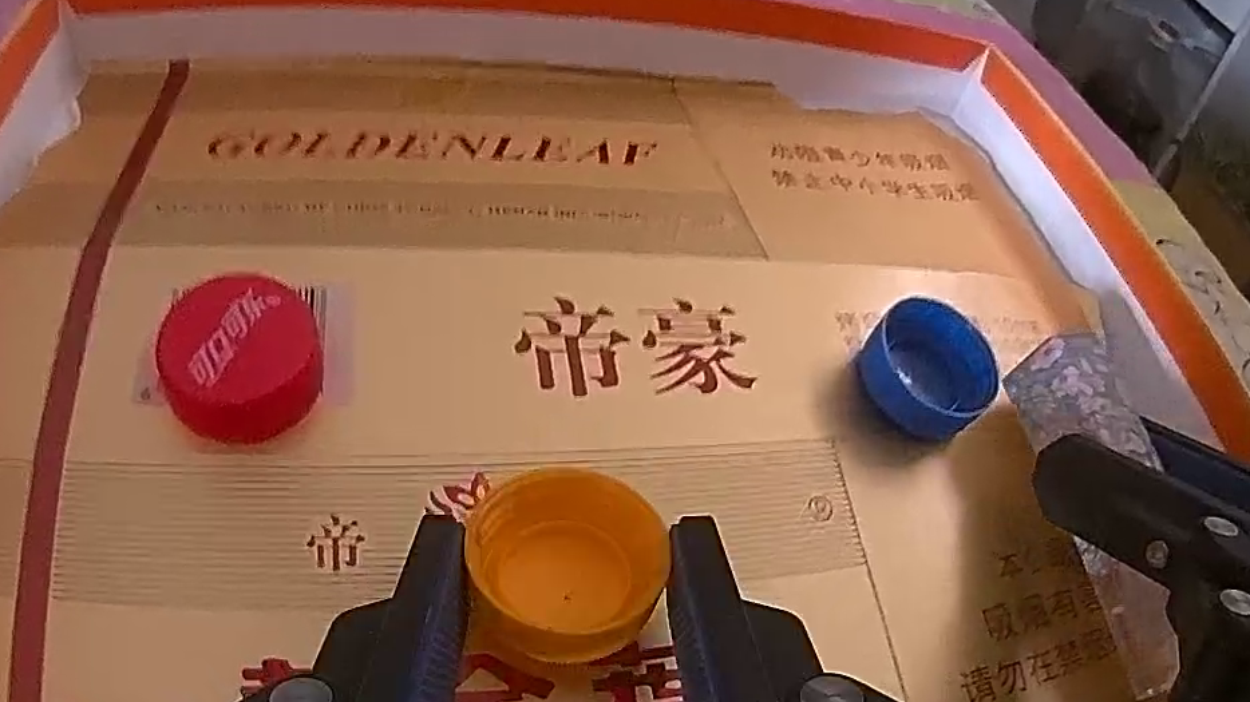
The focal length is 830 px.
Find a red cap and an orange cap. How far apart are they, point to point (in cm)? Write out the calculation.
Red cap: pixel (238, 355), depth ≈ 13.2 cm
Orange cap: pixel (566, 582), depth ≈ 12.1 cm
Gap in the image plane ≈ 6.5 cm
Depth gap = 13.2 - 12.1 = 1.1 cm
Total distance = √(gap in the image plane² + depth gap²) = √(6.5² + 1.1²) = 6.6 cm
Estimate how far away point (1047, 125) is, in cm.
22.7
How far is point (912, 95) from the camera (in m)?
0.26
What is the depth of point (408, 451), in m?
0.14
